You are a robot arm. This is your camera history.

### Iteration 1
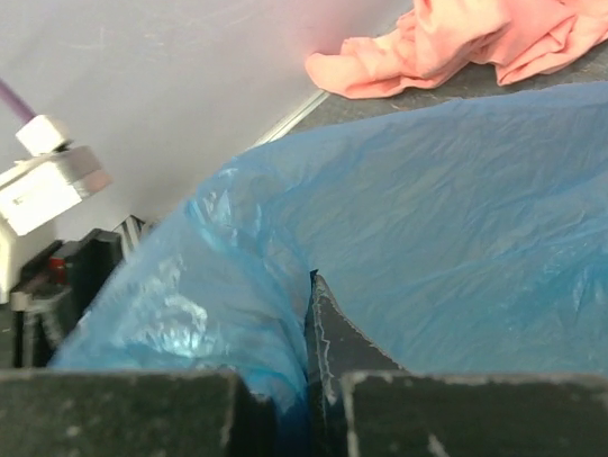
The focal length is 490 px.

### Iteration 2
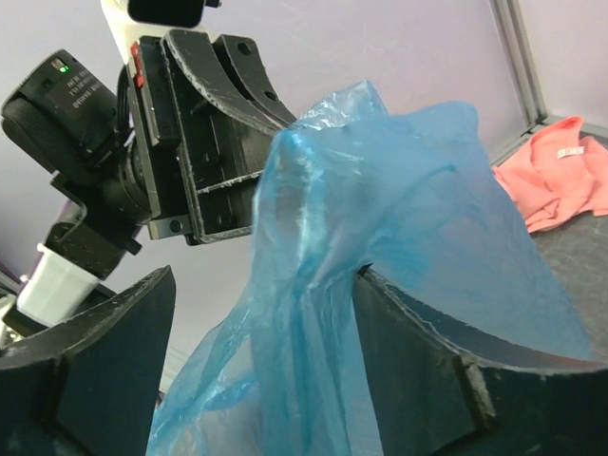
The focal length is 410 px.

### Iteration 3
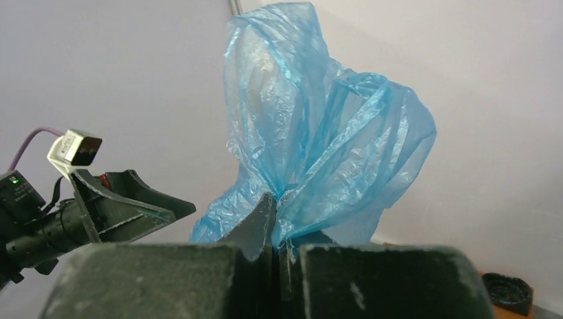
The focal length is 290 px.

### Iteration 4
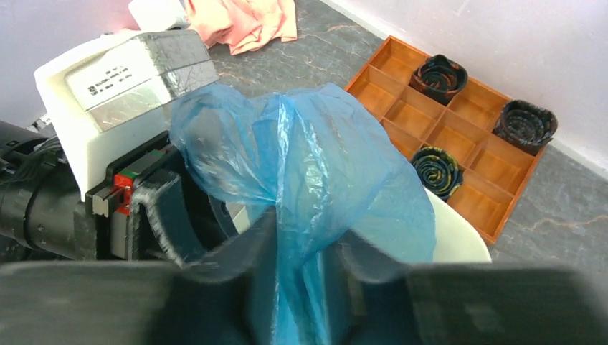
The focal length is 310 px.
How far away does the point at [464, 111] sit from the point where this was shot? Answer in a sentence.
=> It's about 59.6cm away.
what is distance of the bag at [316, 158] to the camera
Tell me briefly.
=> Maybe 12.0cm.
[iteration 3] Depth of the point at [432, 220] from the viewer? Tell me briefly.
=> Close to 78.1cm.
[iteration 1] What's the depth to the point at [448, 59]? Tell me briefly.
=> 47.2cm.
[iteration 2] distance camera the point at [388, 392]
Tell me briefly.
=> About 10.9cm.
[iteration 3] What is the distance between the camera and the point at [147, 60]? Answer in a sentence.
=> The depth is 77.0cm.
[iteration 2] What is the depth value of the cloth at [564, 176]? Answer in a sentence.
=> It's about 70.8cm away.
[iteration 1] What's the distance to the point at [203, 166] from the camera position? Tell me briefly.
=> 70.4cm, roughly.
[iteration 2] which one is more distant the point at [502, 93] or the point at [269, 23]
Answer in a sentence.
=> I think the point at [502, 93].
